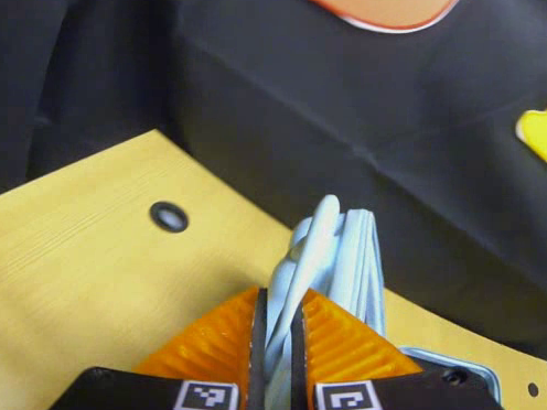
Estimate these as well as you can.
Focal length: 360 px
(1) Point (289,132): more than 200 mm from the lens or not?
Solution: yes
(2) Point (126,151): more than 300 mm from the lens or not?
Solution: yes
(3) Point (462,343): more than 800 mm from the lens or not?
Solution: no
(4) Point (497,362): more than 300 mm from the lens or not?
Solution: yes
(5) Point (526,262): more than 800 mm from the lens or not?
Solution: no
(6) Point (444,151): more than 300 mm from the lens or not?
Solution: yes
